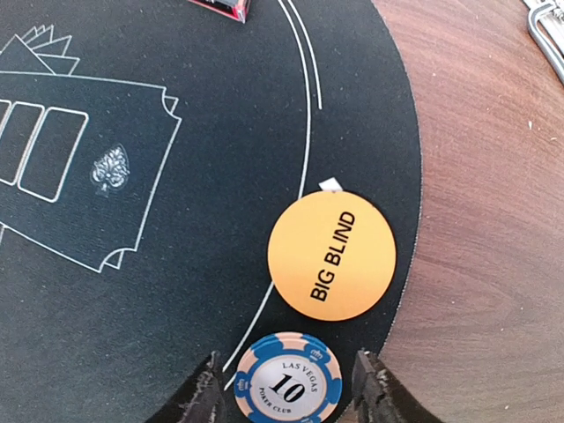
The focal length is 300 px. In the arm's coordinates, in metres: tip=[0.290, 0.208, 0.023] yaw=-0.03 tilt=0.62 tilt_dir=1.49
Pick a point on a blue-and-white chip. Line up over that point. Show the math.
Blue-and-white chip: at (288, 381)
Where the gripper would land: (290, 365)
Offset right in the picture ≈ -0.001 m
Offset up in the picture ≈ -0.006 m
Picture right, in the arm's axes = (cos(yaw), sin(yaw)) = (cos(-0.03), sin(-0.03)) = (1.000, -0.030)
Picture up, in the arm's axes = (-sin(yaw), cos(yaw)) = (0.030, 1.000)
Move = offset right * picture right + offset up * picture up = -0.001 * (1.000, -0.030) + (-0.006) * (0.030, 1.000) = (-0.001, -0.006) m
Goal = tip + move = (0.290, 0.208) + (-0.001, -0.006) = (0.289, 0.202) m
Length of the move = sqrt((-0.001)^2 + (-0.006)^2) = 0.006 m
Lined up already (within 0.02 m)? 0.006 < 0.02, so yes
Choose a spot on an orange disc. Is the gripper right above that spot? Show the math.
Orange disc: at (331, 244)
Where the gripper would land: (290, 365)
Offset right in the picture ≈ 0.016 m
Offset up in the picture ≈ 0.044 m
Picture right, in the arm's axes = (cos(yaw), sin(yaw)) = (cos(-0.03), sin(-0.03)) = (1.000, -0.030)
Picture up, in the arm's axes = (-sin(yaw), cos(yaw)) = (0.030, 1.000)
Move = offset right * picture right + offset up * picture up = 0.016 * (1.000, -0.030) + 0.044 * (0.030, 1.000) = (0.017, 0.044) m
Goal = tip + move = (0.290, 0.208) + (0.017, 0.044) = (0.307, 0.252) m
Length of the move = sqrt(0.017^2 + 0.044^2) = 0.047 m
Lined up (within 0.02 m)? 0.047 >= 0.02, so no
